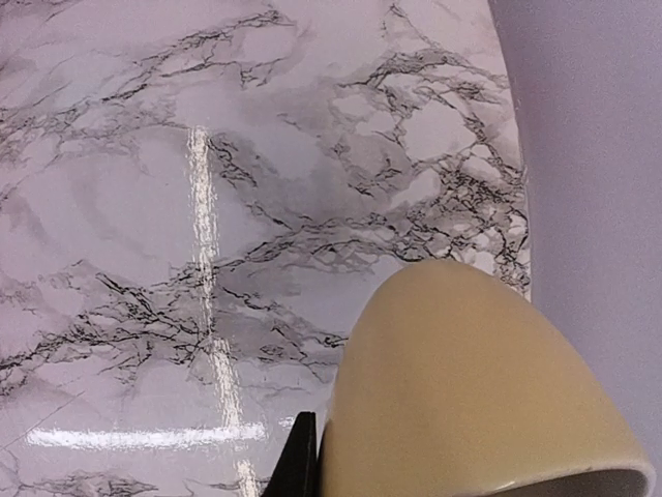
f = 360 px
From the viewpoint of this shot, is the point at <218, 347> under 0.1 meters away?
no
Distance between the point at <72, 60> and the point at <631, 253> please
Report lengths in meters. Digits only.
0.399
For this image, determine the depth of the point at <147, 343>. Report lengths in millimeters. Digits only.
192
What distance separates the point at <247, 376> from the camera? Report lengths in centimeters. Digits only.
20.5
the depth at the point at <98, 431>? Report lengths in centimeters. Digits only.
18.6
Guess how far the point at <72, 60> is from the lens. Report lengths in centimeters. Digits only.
17.3
